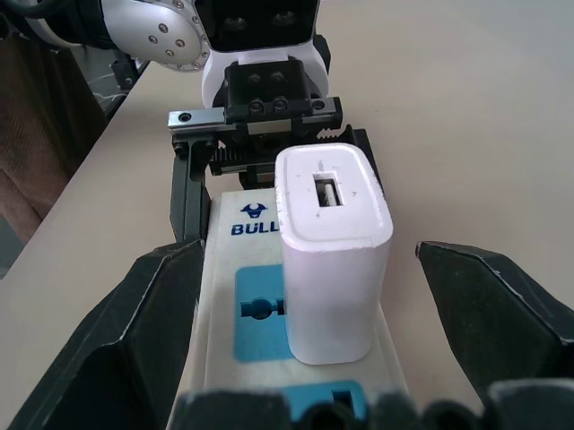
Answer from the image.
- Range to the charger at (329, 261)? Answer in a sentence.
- In this image, the depth of the charger at (329, 261) is roughly 0.072 m.
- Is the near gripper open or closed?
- The near gripper is open.
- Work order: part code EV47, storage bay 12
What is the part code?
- The part code is EV47.
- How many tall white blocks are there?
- There is one tall white block.
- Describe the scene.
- A white charger-like block with a small slot in its top sits on a white and blue power strip on a pale tabletop. Dark gripper jaws are at the left and right, and part of a black and white robot arm is visible behind the strip.
